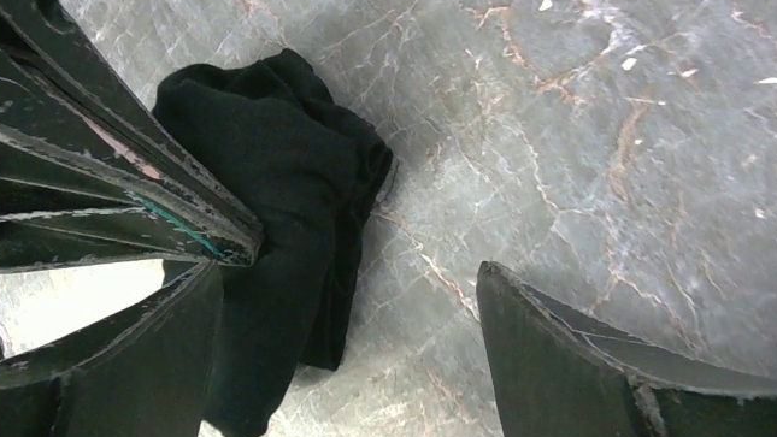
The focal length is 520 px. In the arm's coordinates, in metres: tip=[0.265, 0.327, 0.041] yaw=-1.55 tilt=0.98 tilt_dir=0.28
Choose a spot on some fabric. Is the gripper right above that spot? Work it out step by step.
Fabric: pixel (288, 148)
Going straight down, the gripper lands at: (386, 265)
Offset right in the image ≈ -0.014 m
Offset up in the image ≈ 0.035 m
Image right, in the arm's axes = (cos(yaw), sin(yaw)) = (cos(-1.55), sin(-1.55)) = (0.021, -1.000)
Image up, in the arm's axes = (-sin(yaw), cos(yaw)) = (1.000, 0.021)
Move = offset right · image right + offset up · image up = -0.014 · (0.021, -1.000) + 0.035 · (1.000, 0.021) = (0.035, 0.015) m
Goal = tip + move = (0.265, 0.327) + (0.035, 0.015) = (0.300, 0.342) m
Distance to move = √(0.035² + 0.015²) = 0.038 m
Lined up (within 0.02 m)? 0.038 ≥ 0.02, so no
